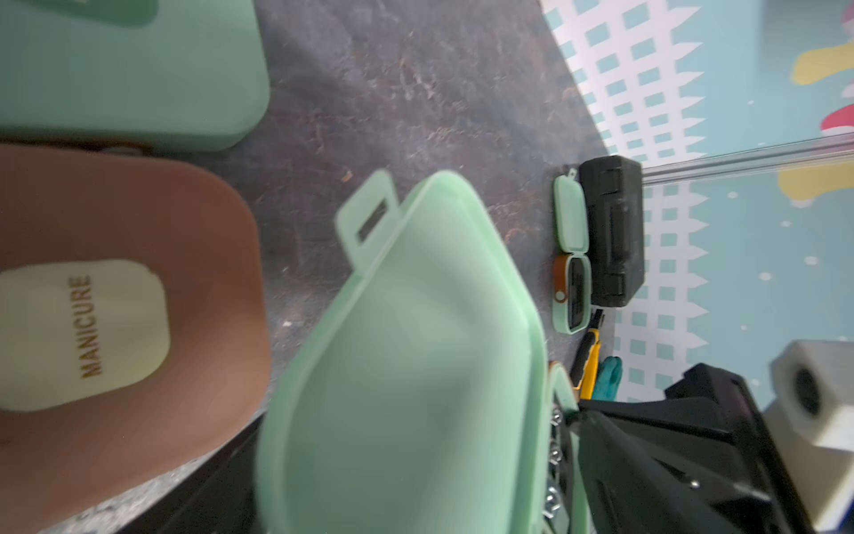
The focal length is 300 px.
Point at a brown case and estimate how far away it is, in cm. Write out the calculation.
Position in the image: (138, 208)
Endpoints: (135, 158), (135, 486)
Span in pixels = 486 − 158 = 328 px
Physical span ≈ 10.4 cm
Distance = focal length × physical span / span in pixels = 300 × 10.4 / 328 = 9.5 cm
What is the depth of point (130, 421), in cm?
10.0
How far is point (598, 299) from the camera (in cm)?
51.1
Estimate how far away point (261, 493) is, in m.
0.07
